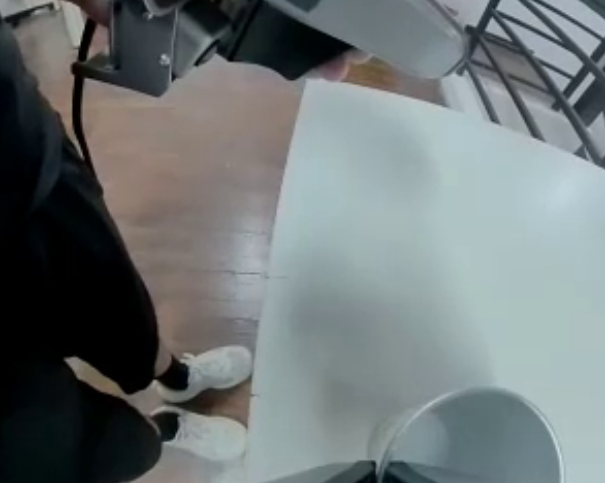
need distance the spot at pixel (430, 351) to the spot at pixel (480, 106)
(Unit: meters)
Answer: 2.032 m
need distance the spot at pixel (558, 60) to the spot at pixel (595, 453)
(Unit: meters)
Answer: 3.645 m
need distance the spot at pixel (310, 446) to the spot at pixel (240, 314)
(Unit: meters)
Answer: 0.875 m
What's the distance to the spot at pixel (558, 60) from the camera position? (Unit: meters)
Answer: 2.277 m
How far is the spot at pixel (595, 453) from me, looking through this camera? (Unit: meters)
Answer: 0.143 m
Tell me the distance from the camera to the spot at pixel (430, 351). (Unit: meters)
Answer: 0.201 m
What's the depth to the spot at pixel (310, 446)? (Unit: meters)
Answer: 0.168 m
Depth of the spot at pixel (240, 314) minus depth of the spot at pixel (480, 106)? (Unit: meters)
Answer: -0.700 m
